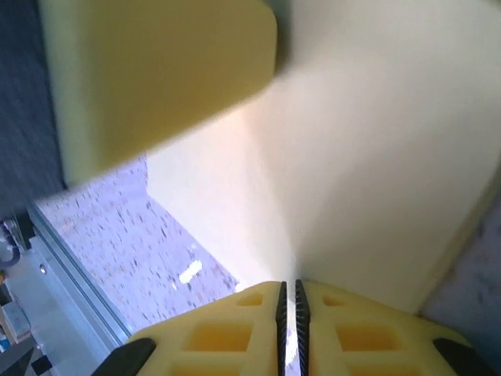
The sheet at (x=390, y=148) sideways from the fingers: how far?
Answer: It comes to 0.6 inches right.
